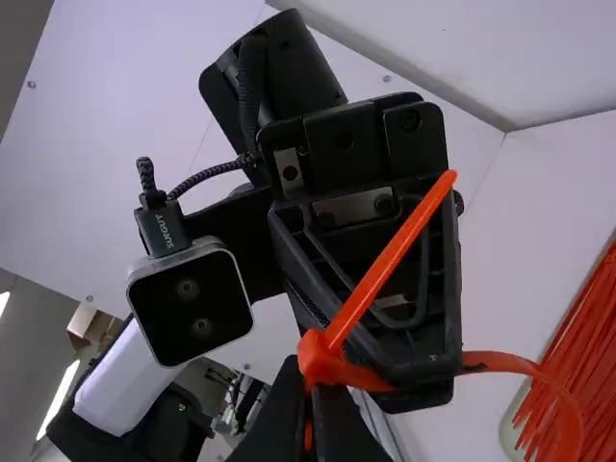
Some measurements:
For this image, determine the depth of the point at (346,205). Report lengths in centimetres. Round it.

13 cm

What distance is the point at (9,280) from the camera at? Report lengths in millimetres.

2849 mm

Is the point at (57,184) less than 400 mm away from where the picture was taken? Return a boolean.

false

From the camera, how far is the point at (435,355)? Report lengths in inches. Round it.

3 in

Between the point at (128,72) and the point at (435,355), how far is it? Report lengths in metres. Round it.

0.89 m

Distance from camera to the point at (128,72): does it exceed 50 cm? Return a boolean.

true

